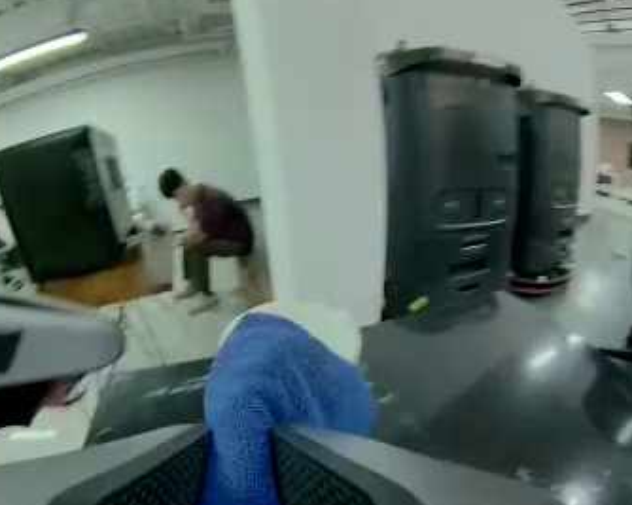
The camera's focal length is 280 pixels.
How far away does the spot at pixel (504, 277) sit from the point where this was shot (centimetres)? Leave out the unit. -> 111.6
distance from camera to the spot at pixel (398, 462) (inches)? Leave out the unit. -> 2.8
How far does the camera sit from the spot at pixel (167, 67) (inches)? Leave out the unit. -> 126.3
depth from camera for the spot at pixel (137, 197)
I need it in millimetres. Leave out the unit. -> 1361
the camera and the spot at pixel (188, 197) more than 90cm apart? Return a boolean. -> true
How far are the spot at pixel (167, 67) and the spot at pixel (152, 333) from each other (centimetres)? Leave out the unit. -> 354.1
